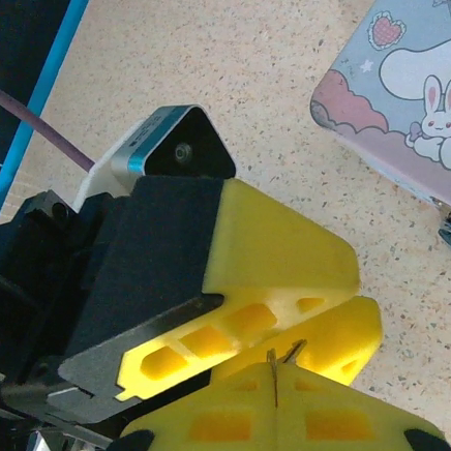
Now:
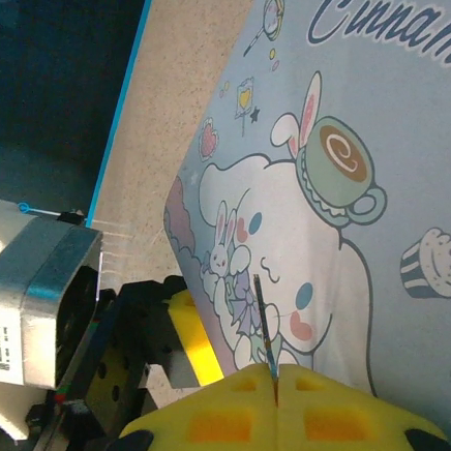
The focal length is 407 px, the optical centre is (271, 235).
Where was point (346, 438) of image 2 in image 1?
on the gripper
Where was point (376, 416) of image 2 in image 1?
on the gripper
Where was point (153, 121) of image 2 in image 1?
[134, 54]
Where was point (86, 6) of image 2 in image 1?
out of view
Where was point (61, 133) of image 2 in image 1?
out of view
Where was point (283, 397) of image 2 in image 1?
on the gripper
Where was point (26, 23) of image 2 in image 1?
out of view
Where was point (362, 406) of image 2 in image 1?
on the gripper
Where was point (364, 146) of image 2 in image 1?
out of view
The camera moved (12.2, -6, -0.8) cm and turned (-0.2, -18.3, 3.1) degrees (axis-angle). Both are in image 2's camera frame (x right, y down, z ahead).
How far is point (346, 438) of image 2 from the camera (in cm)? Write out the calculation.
Same point in image 1: it moves with the camera, so can't triangulate
Depth: about 7.3 cm
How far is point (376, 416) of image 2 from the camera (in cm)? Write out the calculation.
Same point in image 1: it moves with the camera, so can't triangulate
Depth: about 6.8 cm
